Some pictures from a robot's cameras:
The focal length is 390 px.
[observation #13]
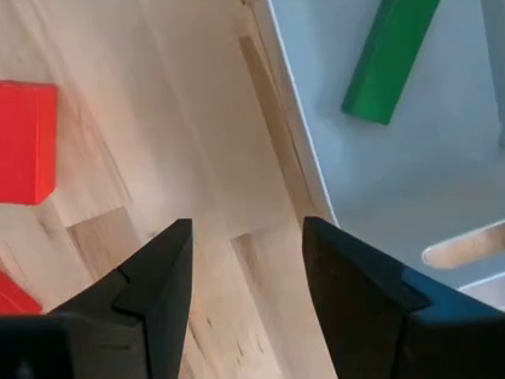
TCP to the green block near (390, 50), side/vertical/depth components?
8.4 centimetres to the right / 4.0 centimetres up / 12.4 centimetres forward
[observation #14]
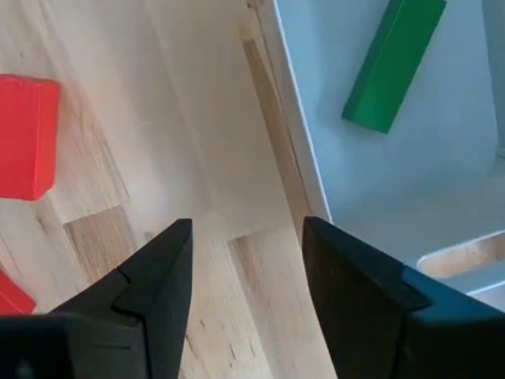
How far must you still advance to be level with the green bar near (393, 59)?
12.4 centimetres
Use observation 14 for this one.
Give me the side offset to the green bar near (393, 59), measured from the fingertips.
8.6 centimetres to the right
